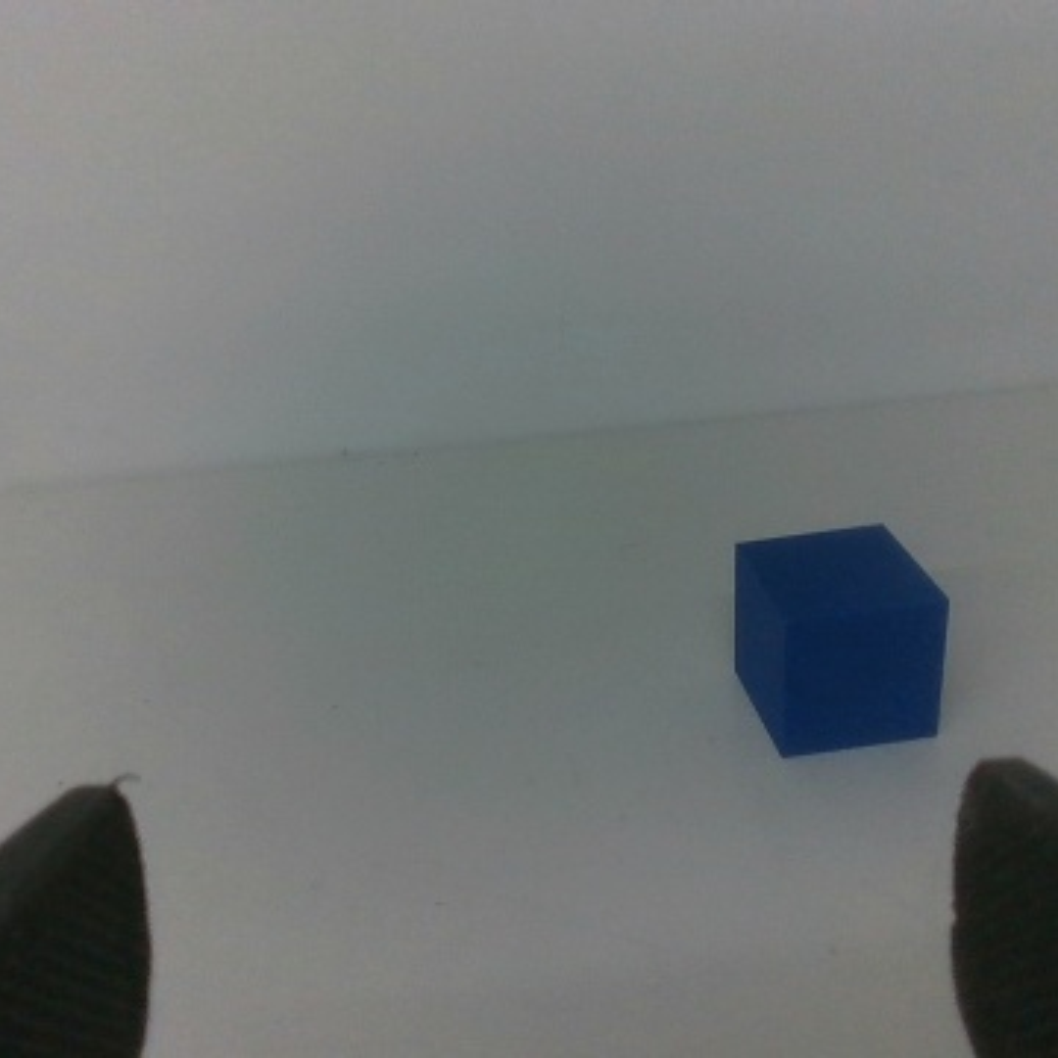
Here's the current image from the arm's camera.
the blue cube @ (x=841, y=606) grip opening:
6.7 cm
